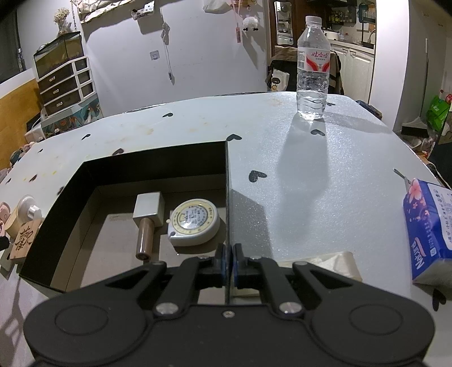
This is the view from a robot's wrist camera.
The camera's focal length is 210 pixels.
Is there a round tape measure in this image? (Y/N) Y
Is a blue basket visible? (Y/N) N
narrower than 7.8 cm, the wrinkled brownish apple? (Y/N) This image doesn't seem to have a wrinkled brownish apple in it.
